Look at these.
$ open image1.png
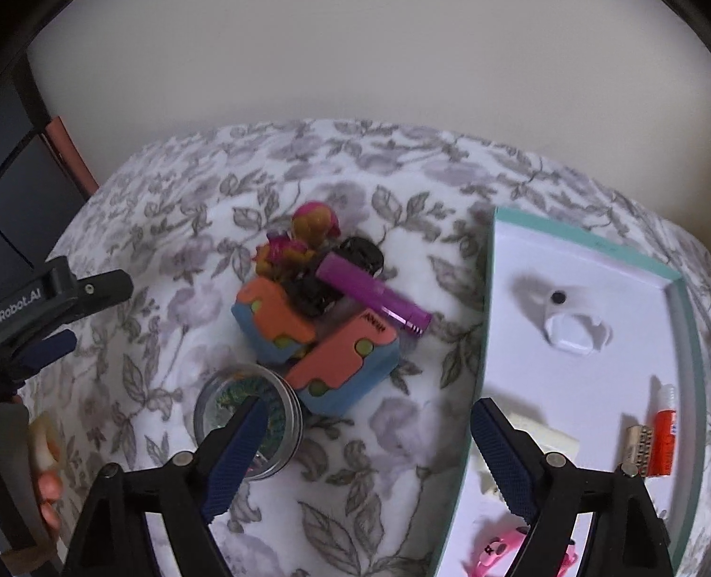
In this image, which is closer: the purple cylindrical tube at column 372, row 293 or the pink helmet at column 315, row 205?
The purple cylindrical tube.
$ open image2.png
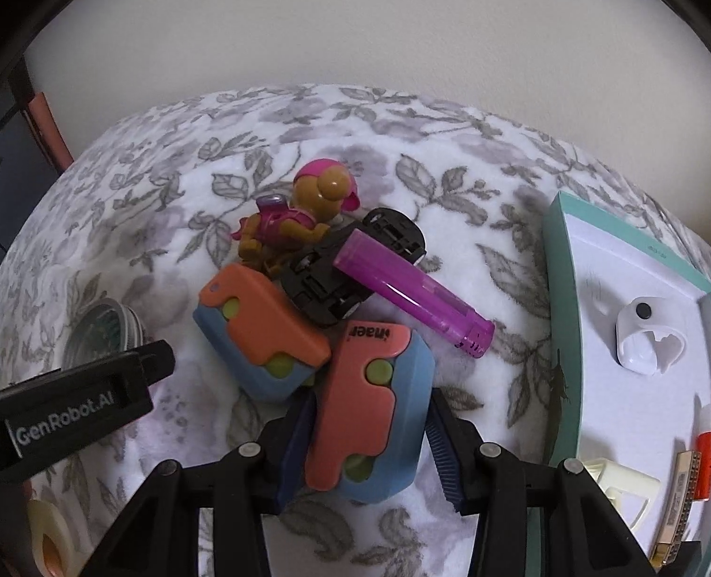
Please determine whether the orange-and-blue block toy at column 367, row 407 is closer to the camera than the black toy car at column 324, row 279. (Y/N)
Y
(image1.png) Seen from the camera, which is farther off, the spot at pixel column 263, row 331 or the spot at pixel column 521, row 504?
The spot at pixel column 263, row 331, it's more distant.
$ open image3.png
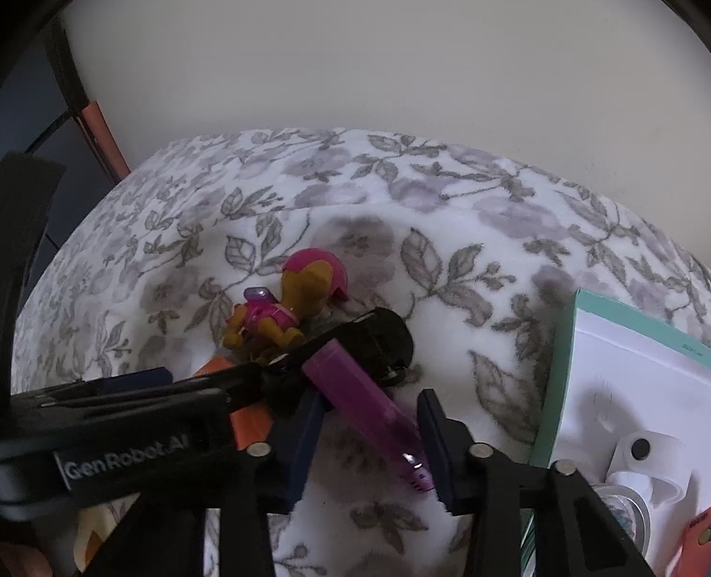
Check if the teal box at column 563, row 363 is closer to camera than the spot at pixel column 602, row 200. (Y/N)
Y
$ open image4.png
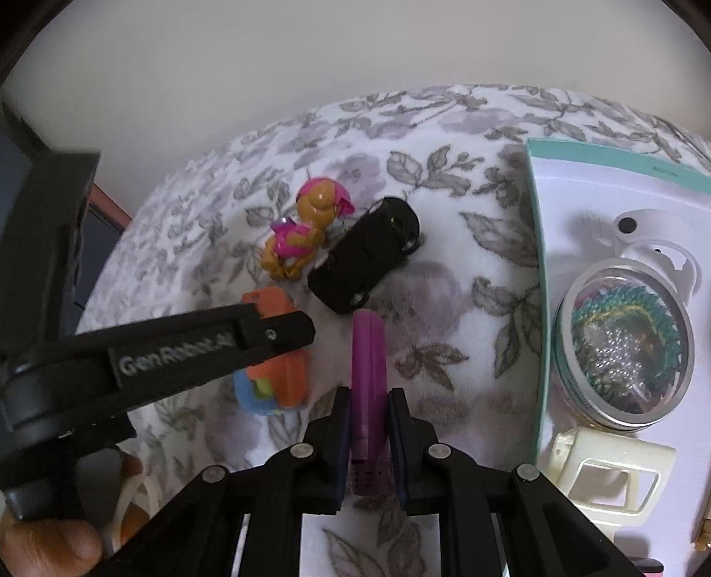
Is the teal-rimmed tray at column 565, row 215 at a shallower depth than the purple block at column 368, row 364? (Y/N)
N
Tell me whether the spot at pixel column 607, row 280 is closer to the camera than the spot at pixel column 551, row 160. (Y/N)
Y
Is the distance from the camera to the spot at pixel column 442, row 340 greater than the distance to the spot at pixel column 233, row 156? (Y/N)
N
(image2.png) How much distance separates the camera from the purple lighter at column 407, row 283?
11.9 cm or so.
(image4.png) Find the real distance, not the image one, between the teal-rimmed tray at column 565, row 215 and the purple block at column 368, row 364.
I'd say 14.5 cm.
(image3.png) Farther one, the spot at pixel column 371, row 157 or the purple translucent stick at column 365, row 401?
Probably the spot at pixel column 371, row 157.
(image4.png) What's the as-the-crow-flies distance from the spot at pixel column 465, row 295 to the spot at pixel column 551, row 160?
Looks like 11.4 cm.
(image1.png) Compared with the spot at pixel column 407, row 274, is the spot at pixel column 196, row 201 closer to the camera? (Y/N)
N
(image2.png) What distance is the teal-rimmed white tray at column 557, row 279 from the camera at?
It's about 13.1 cm away.
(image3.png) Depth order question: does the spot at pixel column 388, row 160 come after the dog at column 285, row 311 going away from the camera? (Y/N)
Y
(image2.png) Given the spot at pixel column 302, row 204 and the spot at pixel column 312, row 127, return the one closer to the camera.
Going with the spot at pixel column 302, row 204.
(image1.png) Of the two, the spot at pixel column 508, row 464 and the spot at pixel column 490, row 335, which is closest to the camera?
The spot at pixel column 508, row 464 is in front.
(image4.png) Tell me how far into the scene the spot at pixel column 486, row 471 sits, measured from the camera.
Estimated at 6.6 cm.
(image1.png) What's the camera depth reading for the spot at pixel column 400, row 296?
It's roughly 18.9 cm from the lens.
